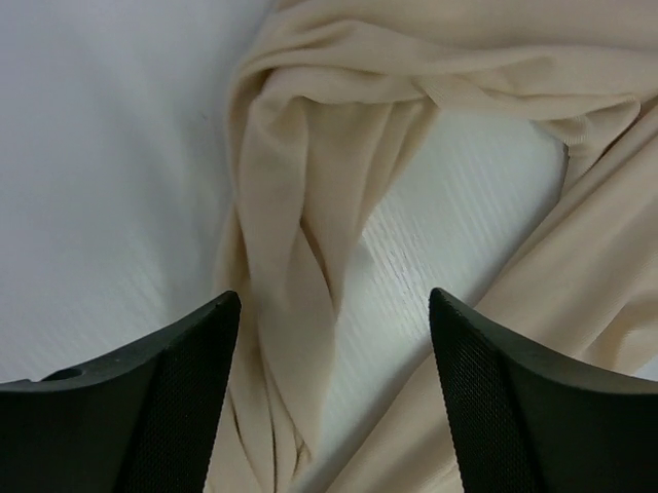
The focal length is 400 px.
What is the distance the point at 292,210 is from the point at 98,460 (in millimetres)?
103

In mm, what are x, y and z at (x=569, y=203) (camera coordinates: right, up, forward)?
(112, 21, 191)

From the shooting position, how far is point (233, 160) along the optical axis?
0.483 feet

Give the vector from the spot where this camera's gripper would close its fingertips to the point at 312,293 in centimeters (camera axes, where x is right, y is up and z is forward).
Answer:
(-0.7, 0.1, 1.2)

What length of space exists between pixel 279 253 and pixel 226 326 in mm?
35

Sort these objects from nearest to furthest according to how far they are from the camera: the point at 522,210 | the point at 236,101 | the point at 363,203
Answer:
the point at 236,101
the point at 363,203
the point at 522,210

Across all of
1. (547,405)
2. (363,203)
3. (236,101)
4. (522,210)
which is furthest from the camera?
(522,210)

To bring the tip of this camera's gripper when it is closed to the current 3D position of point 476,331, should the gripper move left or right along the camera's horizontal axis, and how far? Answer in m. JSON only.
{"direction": "right", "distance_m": 0.037}

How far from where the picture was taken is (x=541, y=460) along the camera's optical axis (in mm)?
68

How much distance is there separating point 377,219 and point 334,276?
0.106 feet

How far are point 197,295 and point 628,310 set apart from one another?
0.728ft

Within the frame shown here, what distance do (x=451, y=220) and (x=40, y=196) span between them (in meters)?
0.17

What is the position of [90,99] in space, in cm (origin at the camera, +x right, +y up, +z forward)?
(-8.8, 5.4, 14.3)

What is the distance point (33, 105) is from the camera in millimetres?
140

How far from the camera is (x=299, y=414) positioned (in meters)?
0.17

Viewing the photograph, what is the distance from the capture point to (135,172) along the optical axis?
15.1cm

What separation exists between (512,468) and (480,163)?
0.13m

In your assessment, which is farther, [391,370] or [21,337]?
[391,370]

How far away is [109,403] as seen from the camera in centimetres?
6.5

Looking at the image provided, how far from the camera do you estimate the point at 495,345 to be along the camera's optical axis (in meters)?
0.09

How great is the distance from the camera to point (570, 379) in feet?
0.22

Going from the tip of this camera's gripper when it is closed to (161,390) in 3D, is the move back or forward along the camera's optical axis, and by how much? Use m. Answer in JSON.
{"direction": "back", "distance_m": 0.065}

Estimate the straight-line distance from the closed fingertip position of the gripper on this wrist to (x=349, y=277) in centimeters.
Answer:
3.0

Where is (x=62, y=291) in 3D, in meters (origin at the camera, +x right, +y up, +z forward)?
(-0.105, -0.017, 0.154)

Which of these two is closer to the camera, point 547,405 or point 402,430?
point 547,405

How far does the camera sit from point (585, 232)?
0.647 ft

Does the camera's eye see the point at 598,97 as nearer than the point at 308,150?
No
